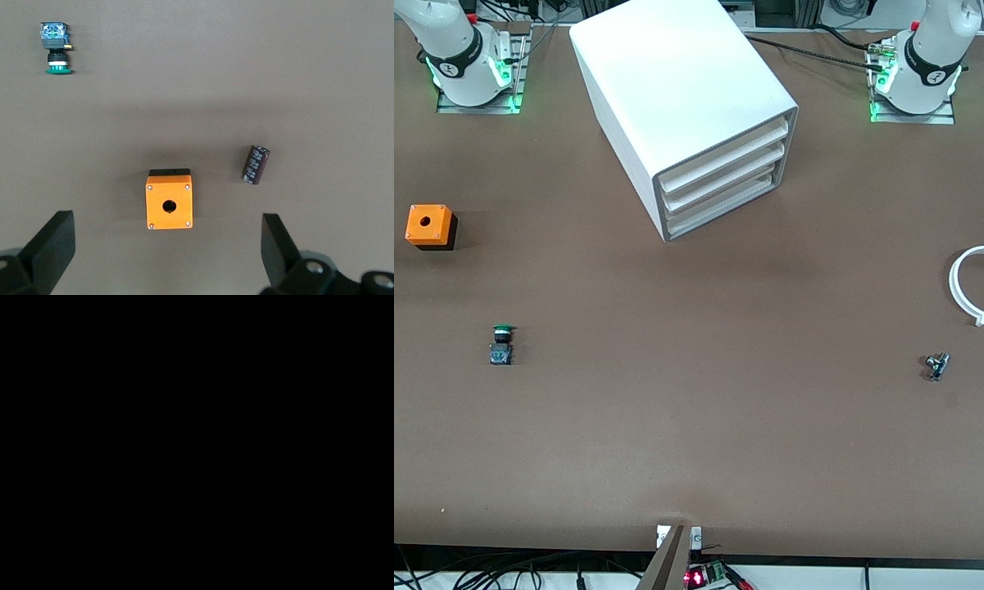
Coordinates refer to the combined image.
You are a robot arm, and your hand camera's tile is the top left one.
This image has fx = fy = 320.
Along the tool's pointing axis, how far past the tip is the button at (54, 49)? 14 inches
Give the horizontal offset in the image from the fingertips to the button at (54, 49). 8 inches to the left
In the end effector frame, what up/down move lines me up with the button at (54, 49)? 4 inches up
